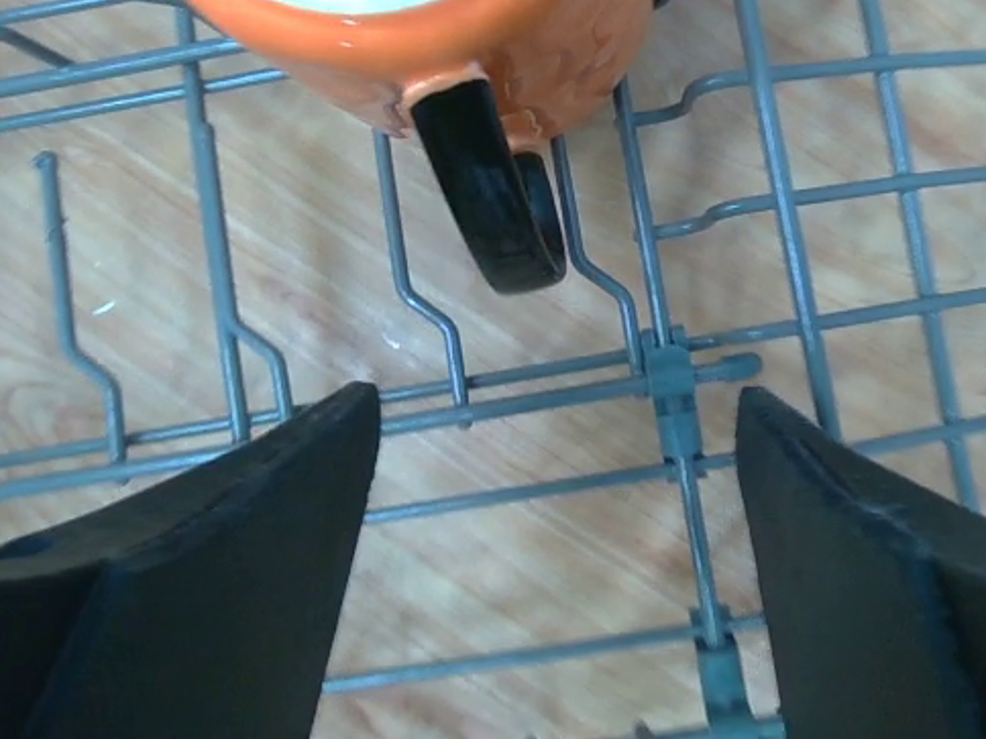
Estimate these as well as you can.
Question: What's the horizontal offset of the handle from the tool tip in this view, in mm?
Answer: left 8

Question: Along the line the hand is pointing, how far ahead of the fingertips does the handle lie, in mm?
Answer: 16

